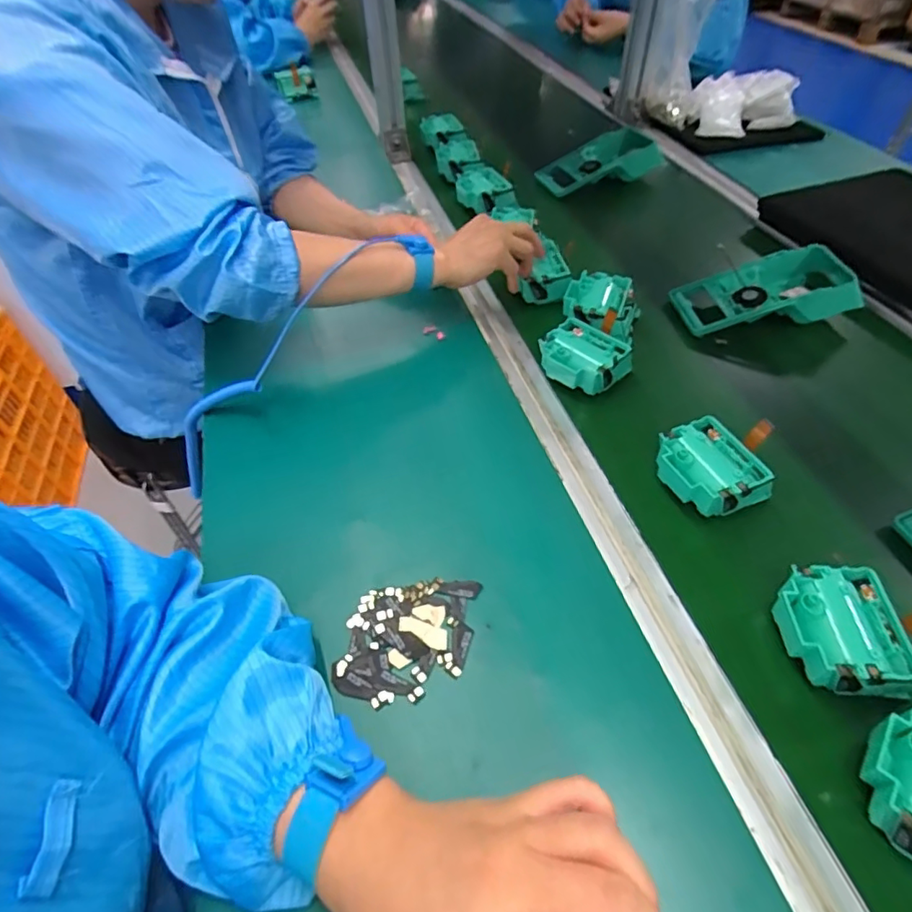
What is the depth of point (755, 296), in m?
0.595
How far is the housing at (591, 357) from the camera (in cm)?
54.9
